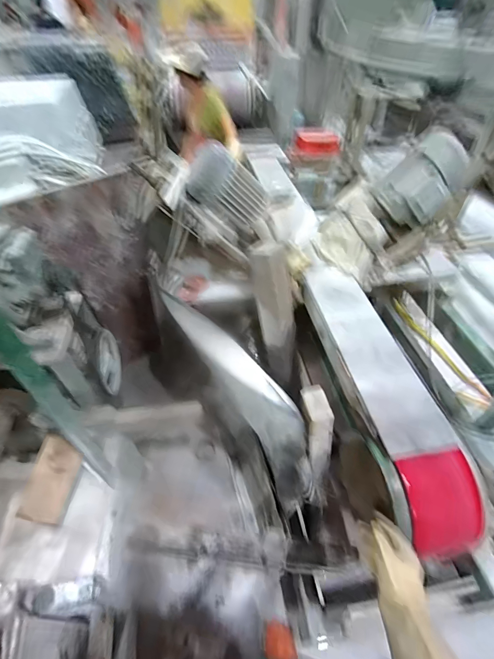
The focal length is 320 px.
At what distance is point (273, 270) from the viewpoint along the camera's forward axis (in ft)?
3.039

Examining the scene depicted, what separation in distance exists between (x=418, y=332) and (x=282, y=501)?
119.3 cm

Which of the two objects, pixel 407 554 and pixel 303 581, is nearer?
pixel 407 554

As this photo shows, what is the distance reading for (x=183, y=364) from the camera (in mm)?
1600

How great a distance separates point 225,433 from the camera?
4.693ft

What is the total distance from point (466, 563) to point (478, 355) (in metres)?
0.690

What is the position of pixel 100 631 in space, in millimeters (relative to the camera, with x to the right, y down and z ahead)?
(-335, 687, 739)

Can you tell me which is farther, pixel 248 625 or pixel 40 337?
pixel 248 625

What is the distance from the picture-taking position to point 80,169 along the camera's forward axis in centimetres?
161.3

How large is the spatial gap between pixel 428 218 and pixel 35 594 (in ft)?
4.431

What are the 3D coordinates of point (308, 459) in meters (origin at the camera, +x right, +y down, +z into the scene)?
(0.153, 0.324, 0.807)

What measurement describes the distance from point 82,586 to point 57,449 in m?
0.340

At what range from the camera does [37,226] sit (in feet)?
3.159

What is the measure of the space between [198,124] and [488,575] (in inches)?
101.75

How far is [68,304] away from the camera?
3.059 feet

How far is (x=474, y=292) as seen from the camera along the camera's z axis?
222.4 cm

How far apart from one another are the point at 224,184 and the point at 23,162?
103.7 cm

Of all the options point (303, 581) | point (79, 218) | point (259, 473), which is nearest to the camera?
point (303, 581)

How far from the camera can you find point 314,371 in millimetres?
1216

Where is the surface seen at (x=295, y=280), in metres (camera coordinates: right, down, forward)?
(0.148, -0.150, 0.986)

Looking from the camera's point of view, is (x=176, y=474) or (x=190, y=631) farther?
(x=176, y=474)

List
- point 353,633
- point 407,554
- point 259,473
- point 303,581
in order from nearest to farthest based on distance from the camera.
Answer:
point 407,554, point 353,633, point 303,581, point 259,473

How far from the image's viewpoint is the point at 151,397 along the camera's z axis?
162.1 centimetres
